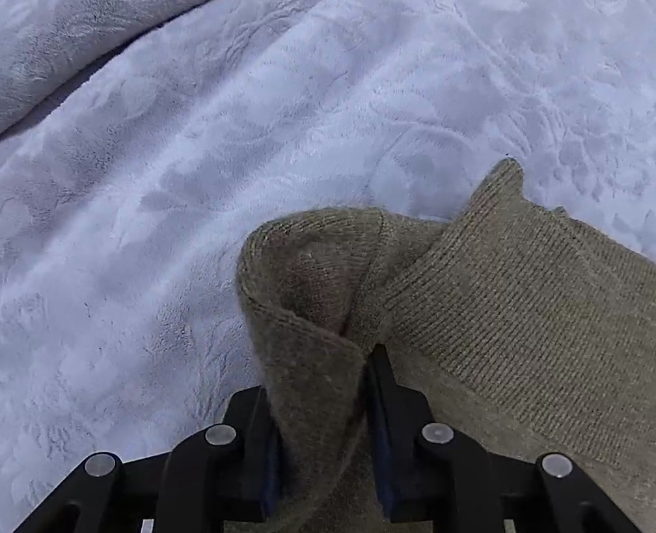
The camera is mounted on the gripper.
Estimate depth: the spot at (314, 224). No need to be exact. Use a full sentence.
Along the camera's viewing axis, the spot at (314, 224) is 138 mm out.
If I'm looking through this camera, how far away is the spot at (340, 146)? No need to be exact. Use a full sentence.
Judging by eye, the spot at (340, 146) is 183 mm from the camera.
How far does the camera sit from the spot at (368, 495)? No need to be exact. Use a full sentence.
The spot at (368, 495) has a depth from the camera of 143 mm.
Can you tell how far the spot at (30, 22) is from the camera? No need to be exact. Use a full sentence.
The distance from the camera to the spot at (30, 22) is 163 mm.
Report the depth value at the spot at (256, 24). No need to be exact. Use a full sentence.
In this image, the depth of the spot at (256, 24) is roughly 206 mm.
